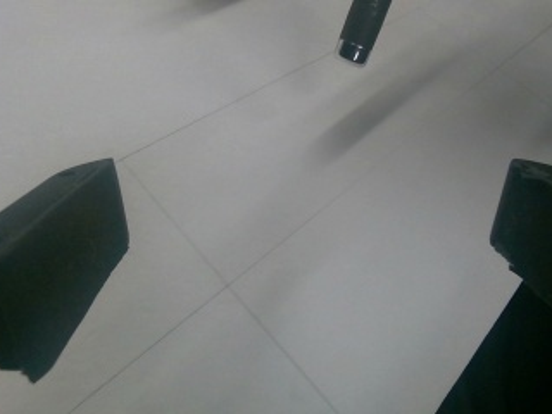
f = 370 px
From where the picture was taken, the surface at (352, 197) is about 22.4 cm away.
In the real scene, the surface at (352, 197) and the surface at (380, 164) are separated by 3.5 cm, point to point.
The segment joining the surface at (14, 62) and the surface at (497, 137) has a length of 33.0 cm.
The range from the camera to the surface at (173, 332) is 16.9 cm.
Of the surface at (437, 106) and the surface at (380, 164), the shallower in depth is the surface at (380, 164).
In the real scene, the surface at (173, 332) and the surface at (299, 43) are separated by 22.6 cm, point to point.
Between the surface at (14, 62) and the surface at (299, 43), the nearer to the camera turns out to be the surface at (14, 62).
